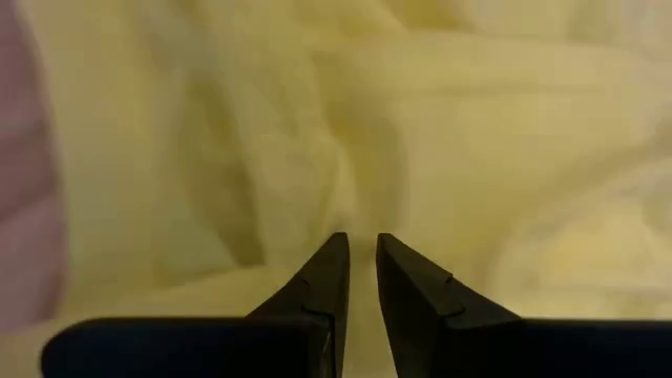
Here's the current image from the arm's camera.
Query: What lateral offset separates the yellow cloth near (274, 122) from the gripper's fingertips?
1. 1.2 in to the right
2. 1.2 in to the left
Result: 2
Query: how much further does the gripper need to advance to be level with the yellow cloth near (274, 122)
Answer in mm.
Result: 17 mm.
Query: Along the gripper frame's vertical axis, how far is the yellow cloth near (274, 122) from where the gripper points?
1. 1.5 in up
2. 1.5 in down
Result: 1
